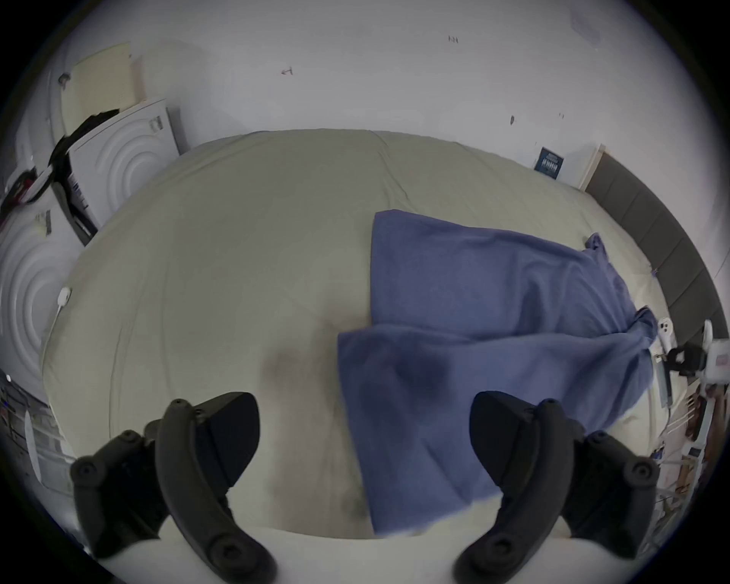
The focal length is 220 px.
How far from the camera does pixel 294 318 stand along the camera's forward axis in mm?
193

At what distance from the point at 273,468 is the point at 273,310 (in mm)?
141

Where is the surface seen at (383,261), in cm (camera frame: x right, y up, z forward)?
(2.0, 3.6, 23.8)

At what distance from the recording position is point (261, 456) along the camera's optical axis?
122 mm

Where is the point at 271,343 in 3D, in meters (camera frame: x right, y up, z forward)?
(-0.083, -0.044, 0.177)

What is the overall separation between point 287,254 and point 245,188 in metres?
0.231

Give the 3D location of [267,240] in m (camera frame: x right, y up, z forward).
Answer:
(-0.124, 0.066, 0.252)

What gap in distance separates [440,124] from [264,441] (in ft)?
3.616

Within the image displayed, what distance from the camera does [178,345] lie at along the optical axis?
16.3cm

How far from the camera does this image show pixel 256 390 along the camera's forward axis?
0.499 feet

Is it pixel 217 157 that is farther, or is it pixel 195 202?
pixel 217 157

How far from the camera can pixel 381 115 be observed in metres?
0.708

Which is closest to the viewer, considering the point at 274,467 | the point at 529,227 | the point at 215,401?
the point at 215,401

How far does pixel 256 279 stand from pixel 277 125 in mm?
946

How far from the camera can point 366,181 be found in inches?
14.12

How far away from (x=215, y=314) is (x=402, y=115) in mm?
977

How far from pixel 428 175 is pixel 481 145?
0.689 metres

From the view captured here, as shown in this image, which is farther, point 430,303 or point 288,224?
point 288,224

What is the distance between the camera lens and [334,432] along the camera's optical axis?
140 millimetres

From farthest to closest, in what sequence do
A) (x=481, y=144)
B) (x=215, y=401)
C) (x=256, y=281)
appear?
(x=481, y=144) > (x=256, y=281) > (x=215, y=401)

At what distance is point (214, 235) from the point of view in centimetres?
25.7

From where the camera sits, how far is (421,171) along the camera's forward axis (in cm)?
41.7

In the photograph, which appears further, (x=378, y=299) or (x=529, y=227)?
(x=529, y=227)
